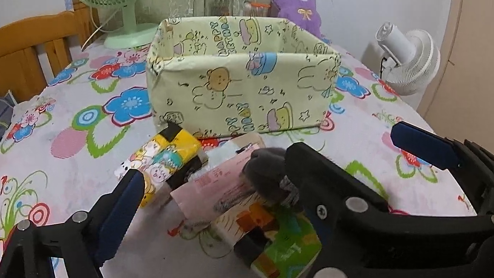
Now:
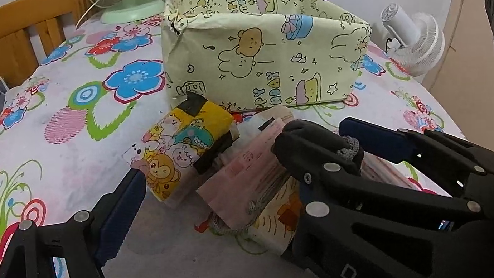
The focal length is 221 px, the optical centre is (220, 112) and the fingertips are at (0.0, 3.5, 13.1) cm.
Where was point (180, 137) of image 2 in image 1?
[157, 158]
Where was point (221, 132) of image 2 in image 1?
[190, 156]
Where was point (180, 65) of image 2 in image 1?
[160, 99]
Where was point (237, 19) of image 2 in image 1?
[206, 62]
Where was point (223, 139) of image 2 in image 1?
[192, 162]
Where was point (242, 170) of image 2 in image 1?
[210, 183]
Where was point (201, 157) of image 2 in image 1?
[172, 175]
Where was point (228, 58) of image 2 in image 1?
[201, 93]
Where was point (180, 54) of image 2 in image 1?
[160, 90]
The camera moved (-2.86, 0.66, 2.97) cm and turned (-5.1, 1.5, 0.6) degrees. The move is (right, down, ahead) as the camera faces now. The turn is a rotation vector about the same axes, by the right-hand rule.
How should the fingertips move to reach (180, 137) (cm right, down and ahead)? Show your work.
Match in image 1: (157, 158)
Lens distortion: too large to triangulate
Depth by eye: about 14.0 cm
Right of the camera = (x - centre x) * depth / focal length = (180 - 220) * 14.0 / 221 = -2.5 cm
Down from the camera = (y - centre y) * depth / focal length = (137 - 112) * 14.0 / 221 = 1.6 cm
From the fingertips = (right, down, depth) - fingertips = (-2.5, 1.6, 14.0) - (0.0, 3.5, 13.1) = (-2.5, -1.9, 0.9) cm
Would the fingertips close on that exact spot? maybe
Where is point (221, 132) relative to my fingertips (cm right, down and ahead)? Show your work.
Match in image 1: (190, 156)
Lens distortion: small
With the camera's turn undone = (190, 156) rotated by (5.1, -1.5, -0.6) degrees = (185, 136)
Disparity in x = 185 - 221 = -36 px
Pixels from centre = 185 - 220 = -35 px
Depth = (focal length * move right - pixels from centre * move ahead) / disparity = (221 * (-2.86) - (-35) * 2.97) / (-36) = (-632.06 - (-103.95)) / (-36) = -528.11 / (-36) = 14.7 cm
Right of the camera = (x - centre x) * depth / focal length = (221 - 220) * 14.7 / 221 = 0.1 cm
Down from the camera = (y - centre y) * depth / focal length = (132 - 112) * 14.7 / 221 = 1.3 cm
From the fingertips = (right, down, depth) - fingertips = (0.1, 1.3, 14.7) - (0.0, 3.5, 13.1) = (0.1, -2.2, 1.6) cm
Would the fingertips close on that exact spot? no
